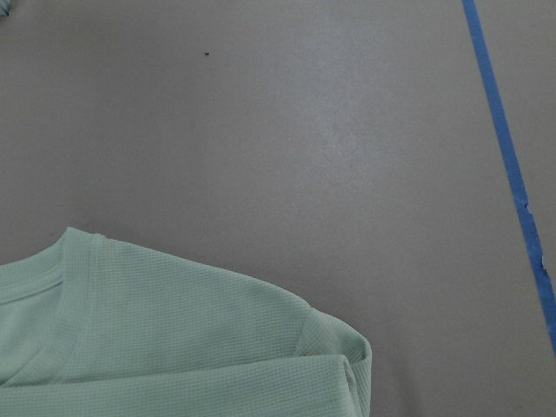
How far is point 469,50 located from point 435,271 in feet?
0.592

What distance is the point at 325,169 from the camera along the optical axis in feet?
0.947

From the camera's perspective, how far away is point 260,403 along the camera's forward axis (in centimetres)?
23.8

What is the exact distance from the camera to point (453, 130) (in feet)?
0.974

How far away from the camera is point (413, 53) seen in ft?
1.042

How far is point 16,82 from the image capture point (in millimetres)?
313

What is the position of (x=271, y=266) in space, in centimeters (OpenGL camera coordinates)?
(-0.5, -3.9, -26.8)

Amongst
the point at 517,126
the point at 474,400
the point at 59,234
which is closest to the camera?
the point at 474,400

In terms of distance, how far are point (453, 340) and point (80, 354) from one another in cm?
23.5

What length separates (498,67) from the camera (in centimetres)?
31.3

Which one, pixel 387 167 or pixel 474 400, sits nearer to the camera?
pixel 474 400

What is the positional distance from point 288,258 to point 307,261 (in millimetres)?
13

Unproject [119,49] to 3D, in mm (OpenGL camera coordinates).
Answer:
(-128, 127, -321)

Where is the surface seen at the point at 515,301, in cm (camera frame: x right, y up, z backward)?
(15.3, -6.1, -26.0)

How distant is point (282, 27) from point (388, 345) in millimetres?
253

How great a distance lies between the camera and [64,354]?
0.251 m

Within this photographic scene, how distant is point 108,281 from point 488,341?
247 mm

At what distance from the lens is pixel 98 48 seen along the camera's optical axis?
0.322m

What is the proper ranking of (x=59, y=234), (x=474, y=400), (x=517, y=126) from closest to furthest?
1. (x=474, y=400)
2. (x=59, y=234)
3. (x=517, y=126)

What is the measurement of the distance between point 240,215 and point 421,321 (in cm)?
13.8

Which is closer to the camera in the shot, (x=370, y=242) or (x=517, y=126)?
(x=370, y=242)

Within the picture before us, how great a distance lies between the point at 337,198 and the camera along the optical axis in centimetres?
28.2

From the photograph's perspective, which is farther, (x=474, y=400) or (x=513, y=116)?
(x=513, y=116)
